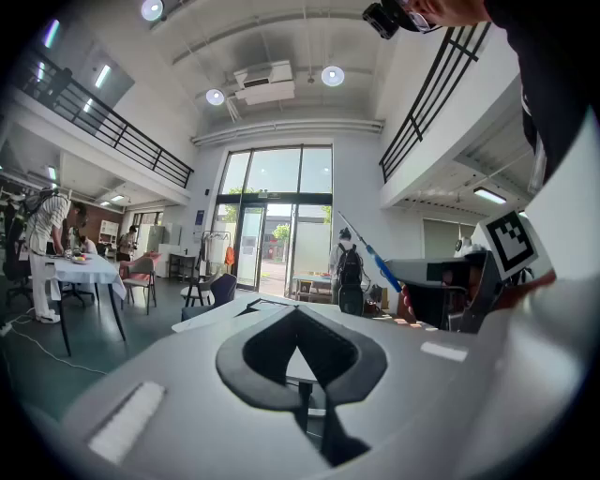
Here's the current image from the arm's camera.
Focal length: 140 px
Need depth of the spot at [413, 189] from the camera. I need it in centimeters. Return JSON. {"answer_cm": 215}
Farther one, the spot at [342, 171] or the spot at [240, 145]? Return JSON. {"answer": "spot at [240, 145]"}
Need depth of the spot at [318, 231] from the camera. I need it in centimeters. Return JSON. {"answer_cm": 362}
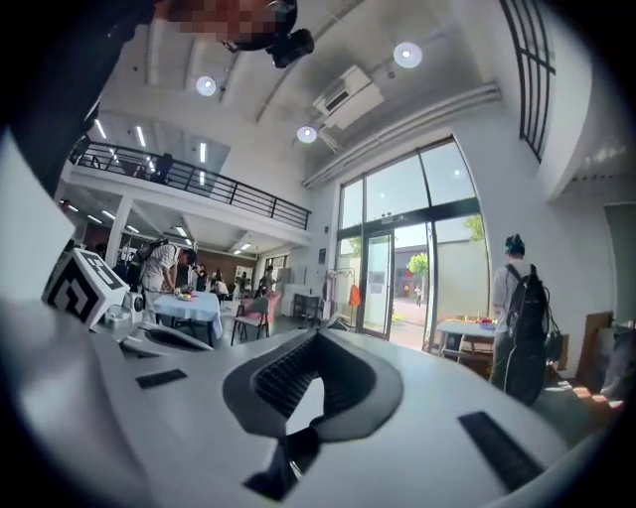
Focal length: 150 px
Need depth of the spot at [442, 229] from the camera. I need it in centimeters. Return JSON. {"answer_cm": 237}
Farther one, the spot at [243, 273] or the spot at [400, 267]? Return JSON. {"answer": "spot at [243, 273]"}
Need depth of the spot at [389, 315] from the camera. I need it in centimeters. Return JSON. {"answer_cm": 288}
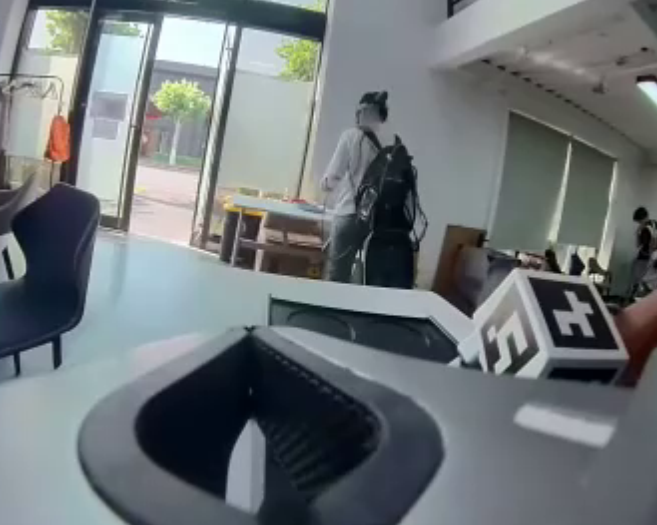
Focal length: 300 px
Need depth of the spot at [290, 70] from the camera. I need it in centimeters. Return JSON. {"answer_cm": 274}
Farther one, the spot at [64, 138] or the spot at [124, 152]? Return JSON. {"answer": "spot at [124, 152]"}
Need depth of the spot at [470, 48] from the camera. I need it in centimeters. Return JSON. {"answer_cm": 240}
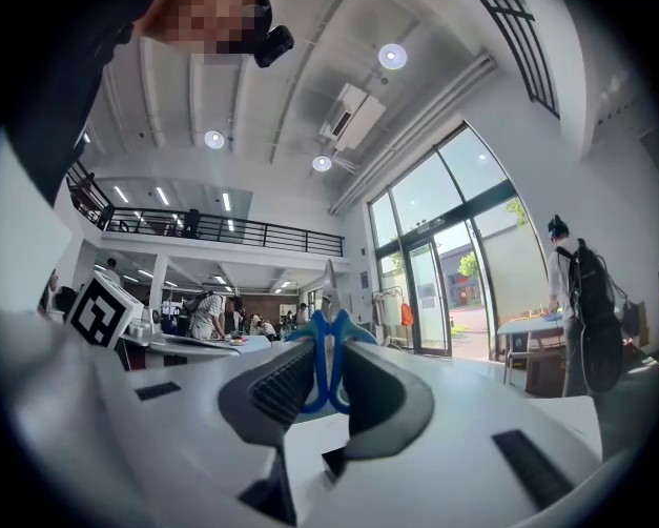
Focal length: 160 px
Need depth of the spot at [465, 278] from the camera. I need it in centimeters. Return JSON. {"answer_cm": 232}
Farther one, the spot at [238, 304] or the spot at [326, 230]? Return JSON. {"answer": "spot at [326, 230]"}
Need depth of the spot at [303, 179] from the camera. I need it in centimeters. Return JSON. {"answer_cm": 547}
